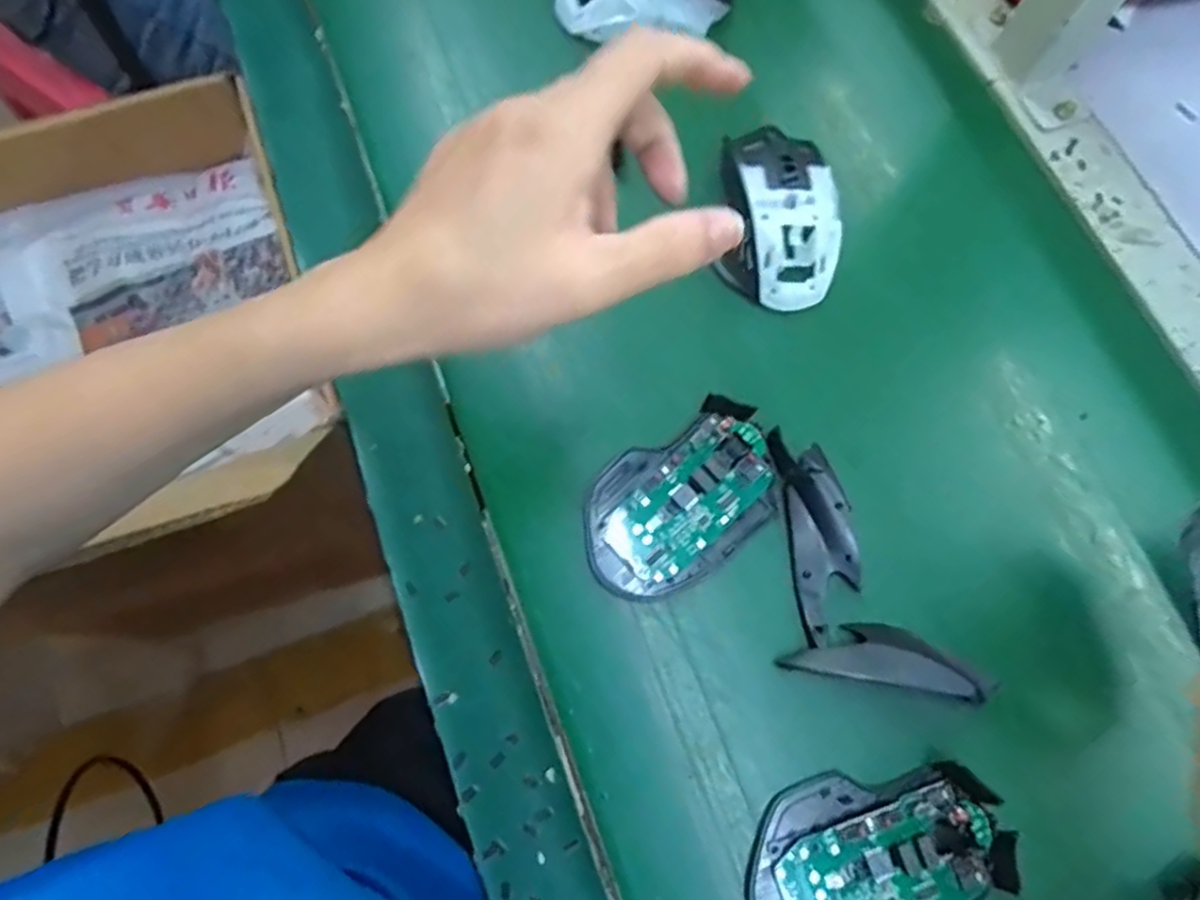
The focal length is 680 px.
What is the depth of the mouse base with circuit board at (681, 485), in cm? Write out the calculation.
Edges: (589, 564), (766, 444)
Real span ≈ 10.9 cm
Span in pixels = √((766 - 589)² + (564 - 444)²) = 214 px
Depth = focal length × real span / span in pixels = 680 × 10.9 / 214 = 34.6 cm
